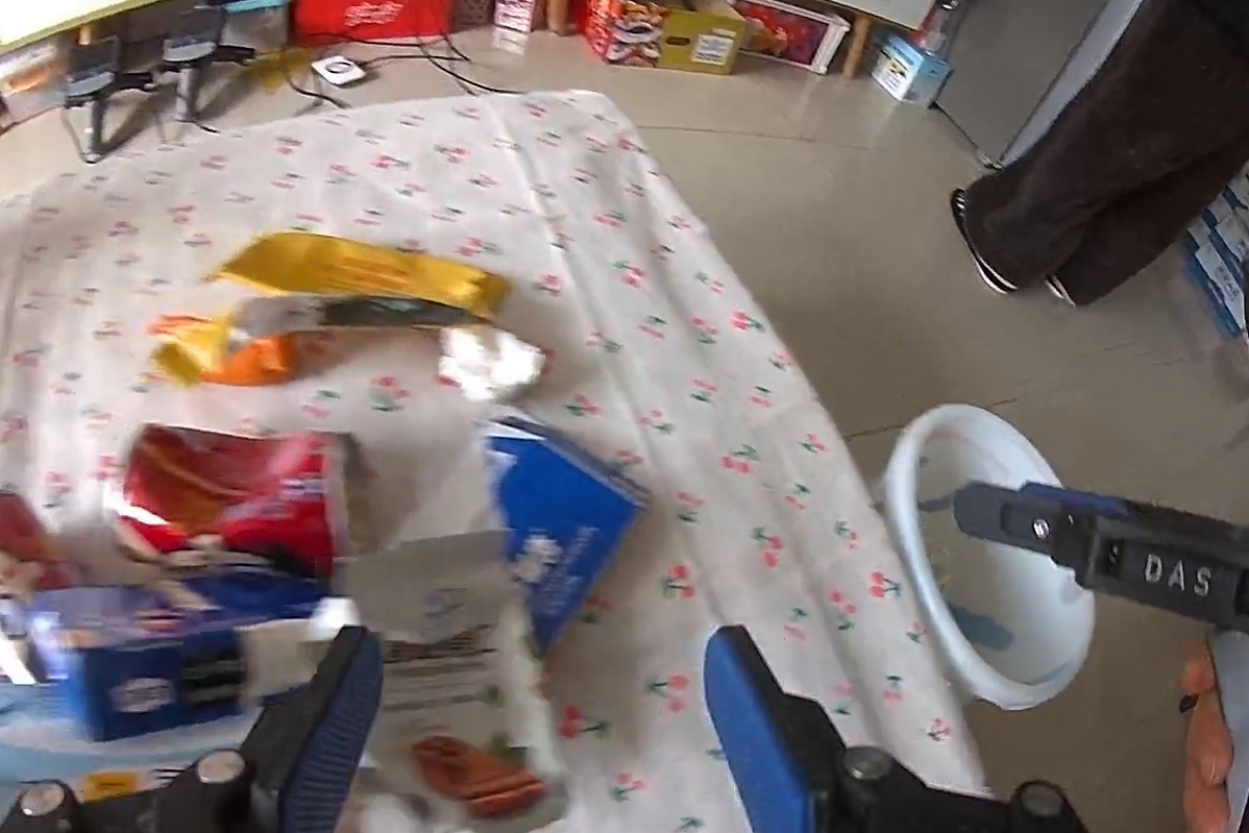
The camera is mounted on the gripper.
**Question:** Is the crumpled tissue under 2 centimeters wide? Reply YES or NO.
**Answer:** NO

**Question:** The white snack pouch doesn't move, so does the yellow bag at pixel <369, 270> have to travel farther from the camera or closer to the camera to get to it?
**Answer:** Closer

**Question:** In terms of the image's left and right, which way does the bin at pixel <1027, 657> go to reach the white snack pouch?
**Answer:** Left

